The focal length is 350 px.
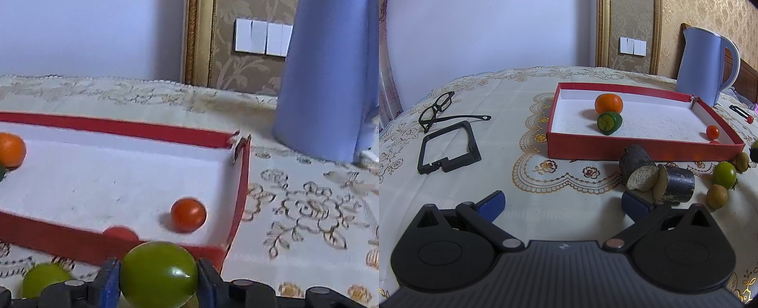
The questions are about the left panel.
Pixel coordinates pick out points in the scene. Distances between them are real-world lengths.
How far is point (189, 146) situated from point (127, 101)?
23.3cm

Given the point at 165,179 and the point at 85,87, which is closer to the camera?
the point at 165,179

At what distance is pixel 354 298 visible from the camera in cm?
21.1

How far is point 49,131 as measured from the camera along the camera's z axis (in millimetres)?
392

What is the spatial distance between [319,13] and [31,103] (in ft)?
1.461

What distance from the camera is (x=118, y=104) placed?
0.550 meters

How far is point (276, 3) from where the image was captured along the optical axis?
0.877 metres

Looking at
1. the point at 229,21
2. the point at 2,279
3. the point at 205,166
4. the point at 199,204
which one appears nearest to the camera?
the point at 2,279

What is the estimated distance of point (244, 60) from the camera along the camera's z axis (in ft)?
3.053

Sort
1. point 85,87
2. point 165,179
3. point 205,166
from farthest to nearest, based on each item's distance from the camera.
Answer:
point 85,87 → point 205,166 → point 165,179

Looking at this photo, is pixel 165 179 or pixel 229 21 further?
pixel 229 21

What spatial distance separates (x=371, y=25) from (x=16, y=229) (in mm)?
417

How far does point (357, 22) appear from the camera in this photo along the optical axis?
365 mm

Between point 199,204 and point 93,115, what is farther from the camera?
point 93,115

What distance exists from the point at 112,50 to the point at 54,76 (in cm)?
29.8

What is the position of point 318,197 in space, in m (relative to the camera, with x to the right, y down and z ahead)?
(0.127, 0.041, 0.333)

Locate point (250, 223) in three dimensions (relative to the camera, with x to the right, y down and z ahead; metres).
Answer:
(0.051, 0.056, 0.289)

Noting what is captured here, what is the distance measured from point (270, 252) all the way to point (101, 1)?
892mm

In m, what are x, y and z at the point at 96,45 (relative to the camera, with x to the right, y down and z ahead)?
(-0.261, -0.316, 0.970)

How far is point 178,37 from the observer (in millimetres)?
979

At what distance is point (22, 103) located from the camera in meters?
0.533

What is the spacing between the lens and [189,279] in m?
0.126

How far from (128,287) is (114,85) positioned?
580 millimetres
